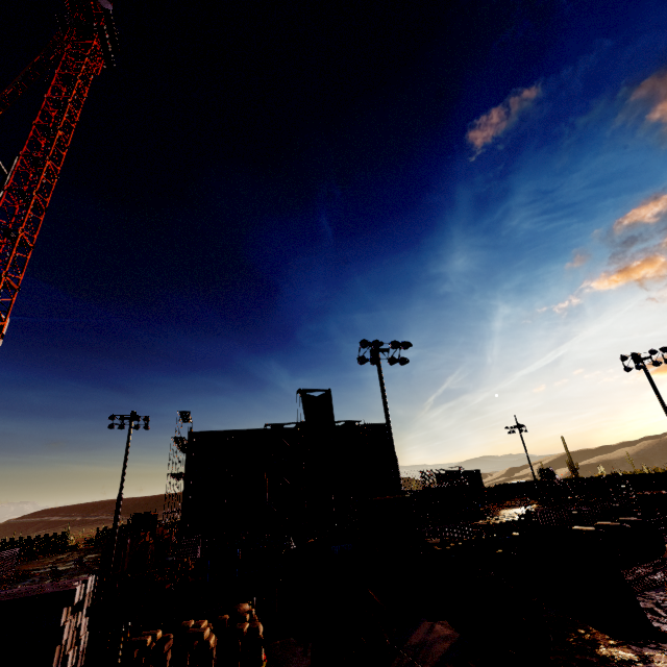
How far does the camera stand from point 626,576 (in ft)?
45.9

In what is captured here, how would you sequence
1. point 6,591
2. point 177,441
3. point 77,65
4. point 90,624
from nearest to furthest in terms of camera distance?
1. point 6,591
2. point 90,624
3. point 177,441
4. point 77,65

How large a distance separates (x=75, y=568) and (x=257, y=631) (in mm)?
36156

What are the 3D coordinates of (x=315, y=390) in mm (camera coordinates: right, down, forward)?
(-2293, 7142, 41938)

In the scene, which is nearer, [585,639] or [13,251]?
[585,639]

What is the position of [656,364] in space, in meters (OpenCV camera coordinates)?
(22.77, 2.17, 23.55)

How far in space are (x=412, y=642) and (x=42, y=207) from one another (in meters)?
47.8

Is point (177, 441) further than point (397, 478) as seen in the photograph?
Yes

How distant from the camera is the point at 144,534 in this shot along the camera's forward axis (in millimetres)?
28766

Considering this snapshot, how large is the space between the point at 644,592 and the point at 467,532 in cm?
2647

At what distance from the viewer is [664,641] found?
9172 mm

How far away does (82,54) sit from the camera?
44250 mm

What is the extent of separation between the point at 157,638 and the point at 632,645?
530 inches

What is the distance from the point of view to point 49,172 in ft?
123

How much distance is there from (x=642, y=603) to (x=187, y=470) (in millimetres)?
35057

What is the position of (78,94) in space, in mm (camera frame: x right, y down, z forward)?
(-33643, -31579, 44031)

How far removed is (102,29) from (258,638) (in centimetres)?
6890

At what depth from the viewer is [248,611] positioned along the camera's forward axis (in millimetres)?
10930

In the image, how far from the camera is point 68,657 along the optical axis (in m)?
8.62

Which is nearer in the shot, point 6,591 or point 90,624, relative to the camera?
point 6,591

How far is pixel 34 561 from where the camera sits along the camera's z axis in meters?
42.5

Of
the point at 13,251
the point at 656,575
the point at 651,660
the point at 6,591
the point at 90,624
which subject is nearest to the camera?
the point at 651,660

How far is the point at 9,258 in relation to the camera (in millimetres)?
30438
